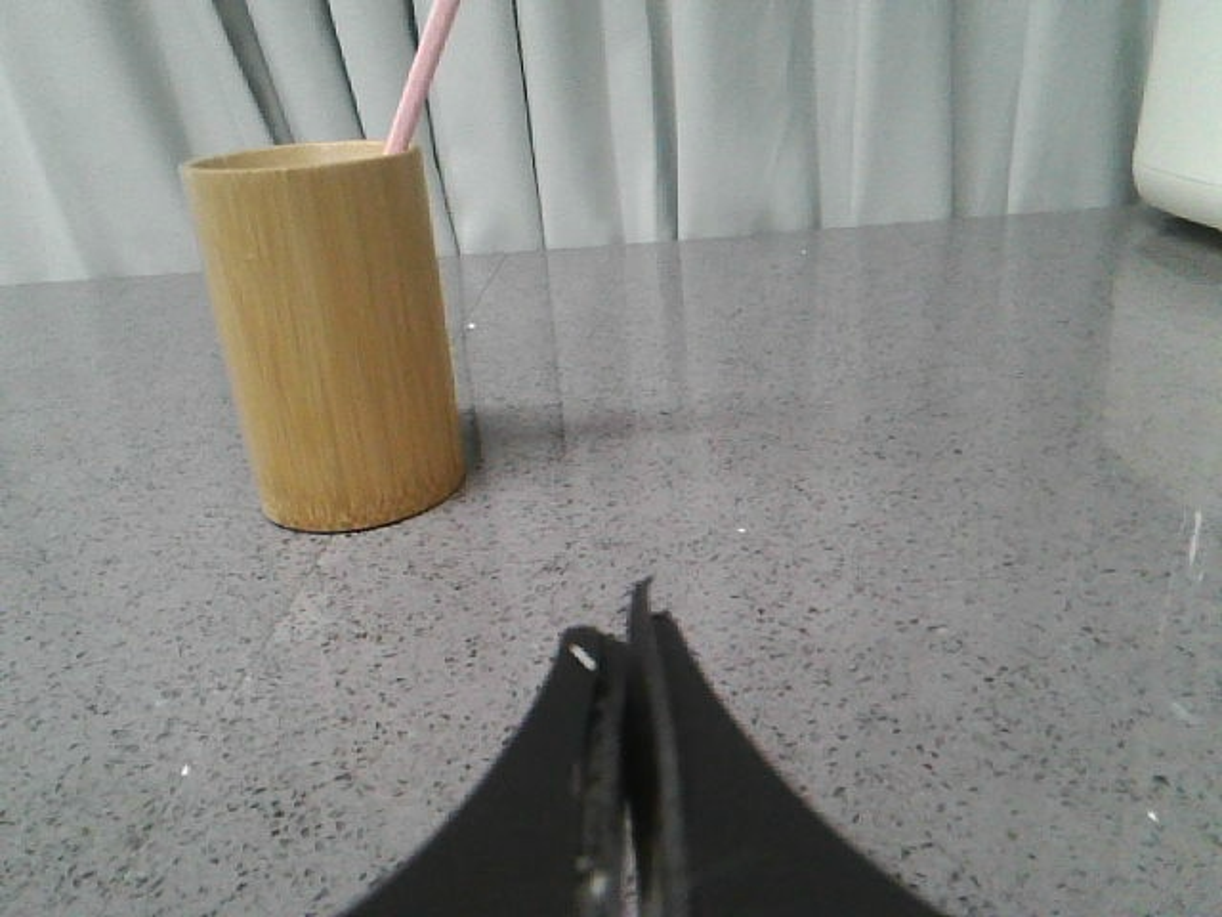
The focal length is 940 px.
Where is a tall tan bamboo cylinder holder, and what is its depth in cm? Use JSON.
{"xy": [337, 333], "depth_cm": 31.9}
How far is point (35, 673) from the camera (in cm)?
28.4
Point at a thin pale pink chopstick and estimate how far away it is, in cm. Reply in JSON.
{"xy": [421, 79], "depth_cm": 31.9}
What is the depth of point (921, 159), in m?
0.720
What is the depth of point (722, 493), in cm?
35.2
